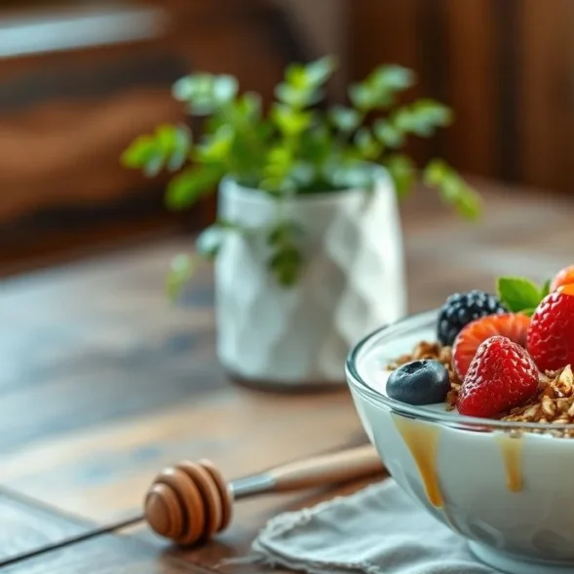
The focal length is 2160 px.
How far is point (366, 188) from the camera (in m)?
0.870
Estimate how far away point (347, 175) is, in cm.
88.2
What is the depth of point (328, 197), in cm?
86.4
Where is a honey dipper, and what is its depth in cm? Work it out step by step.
Pixel: (212, 498)
Endpoints: (144, 512), (376, 456)
Size in pixels = sqrt((376 - 144)^2 + (512 - 456)^2) = 239 px
Actual size: about 7.8 cm
Distance = focal length * actual size / size in pixels = 2160 * 7.8 / 239 = 70.5 cm
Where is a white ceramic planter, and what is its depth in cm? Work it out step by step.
Pixel: (322, 289)
Endpoints: (232, 373), (389, 177)
Size in pixels = sqrt((389 - 232)^2 + (373 - 177)^2) = 251 px
Actual size: about 10.1 cm
Distance = focal length * actual size / size in pixels = 2160 * 10.1 / 251 = 86.9 cm
